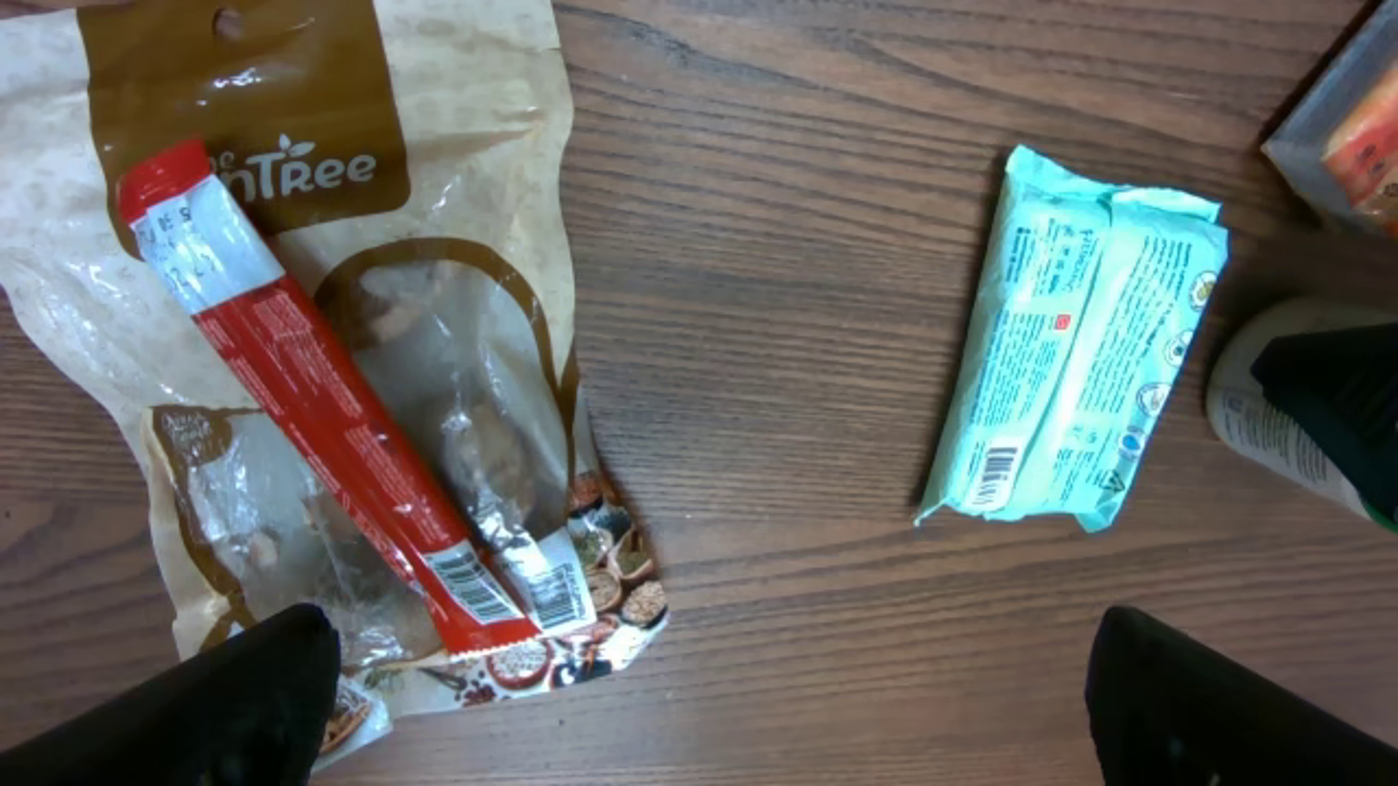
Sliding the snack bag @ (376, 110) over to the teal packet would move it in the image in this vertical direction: down.
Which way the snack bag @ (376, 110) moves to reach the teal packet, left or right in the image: right.
